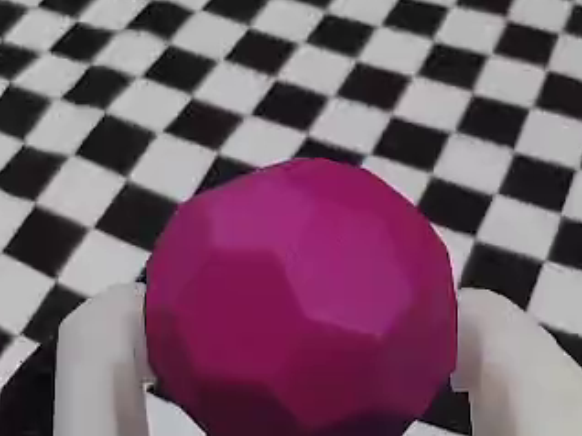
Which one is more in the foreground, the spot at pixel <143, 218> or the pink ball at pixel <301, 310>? the pink ball at pixel <301, 310>
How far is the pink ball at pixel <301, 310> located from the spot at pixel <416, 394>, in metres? 0.017 m
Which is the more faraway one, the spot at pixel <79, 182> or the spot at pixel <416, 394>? the spot at pixel <79, 182>
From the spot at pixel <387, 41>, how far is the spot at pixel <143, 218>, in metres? 0.108 m
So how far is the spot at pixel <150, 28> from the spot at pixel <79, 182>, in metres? 0.073 m
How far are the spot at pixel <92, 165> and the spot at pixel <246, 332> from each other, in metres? 0.202 m
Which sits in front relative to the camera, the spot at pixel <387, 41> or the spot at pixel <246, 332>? the spot at pixel <246, 332>
